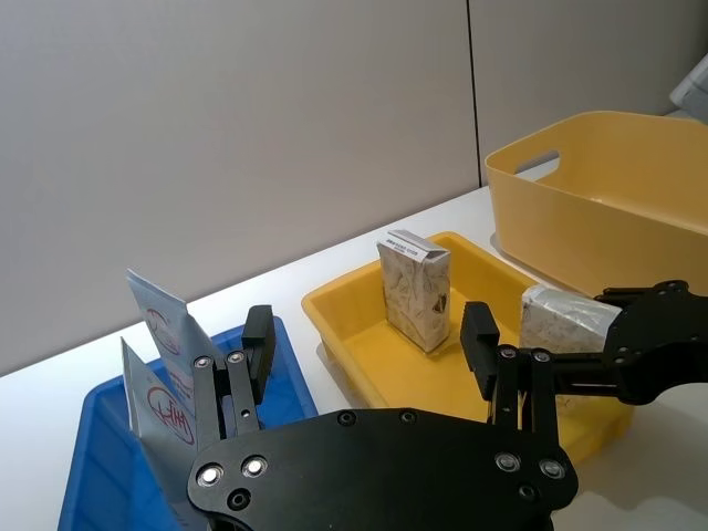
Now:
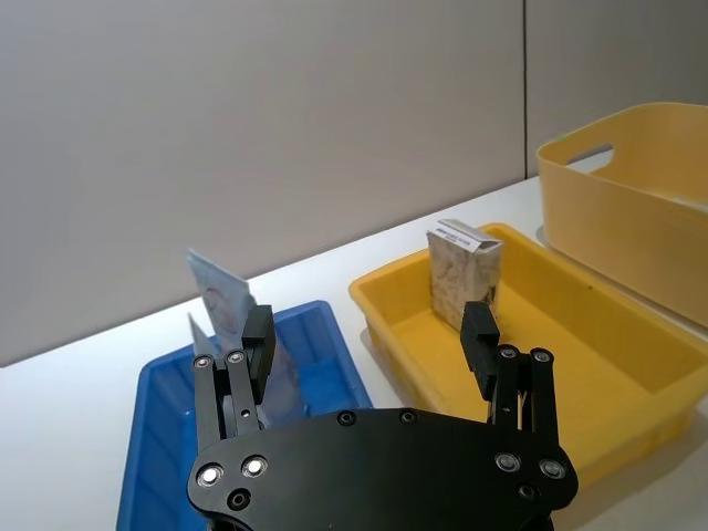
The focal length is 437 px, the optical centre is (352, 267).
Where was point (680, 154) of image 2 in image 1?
[620, 161]
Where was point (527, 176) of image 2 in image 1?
[480, 185]
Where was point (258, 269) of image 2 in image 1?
[214, 285]
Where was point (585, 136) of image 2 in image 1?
[531, 145]
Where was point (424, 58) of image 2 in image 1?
[374, 70]
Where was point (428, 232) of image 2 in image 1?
[378, 244]
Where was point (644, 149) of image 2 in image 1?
[587, 157]
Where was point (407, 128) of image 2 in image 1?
[361, 140]
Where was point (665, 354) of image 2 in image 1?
hidden
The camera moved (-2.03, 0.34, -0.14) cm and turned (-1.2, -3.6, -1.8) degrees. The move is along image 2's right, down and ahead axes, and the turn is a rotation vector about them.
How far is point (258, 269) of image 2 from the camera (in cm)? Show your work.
Same point in image 1: (214, 285)
Lens distortion: small
Without the rotation = (214, 285) rotated by (1.2, 3.6, 1.8) degrees = (243, 272)
Disparity in x = 243 − 258 = -15 px
Pixels from centre = 243 − 352 = -109 px
Depth = (focal length × move right − pixels from centre × move ahead) ÷ disparity = (437 × (-2.03) − (-109) × (-0.14)) ÷ (-15) = (-887.11 − 15.26) ÷ (-15) = -902.37 ÷ (-15) = 60.2 cm
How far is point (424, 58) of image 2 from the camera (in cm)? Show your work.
Same point in image 1: (374, 70)
Lens distortion: small
Without the rotation = (374, 70) rotated by (1.2, 3.6, 1.8) degrees = (408, 59)
Disparity in x = 408 − 424 = -16 px
Pixels from centre = 408 − 352 = 56 px
Depth = (focal length × move right − pixels from centre × move ahead) ÷ disparity = (437 × (-2.03) − 56 × (-0.14)) ÷ (-16) = (-887.11 − (-7.84)) ÷ (-16) = -879.27 ÷ (-16) = 55.0 cm
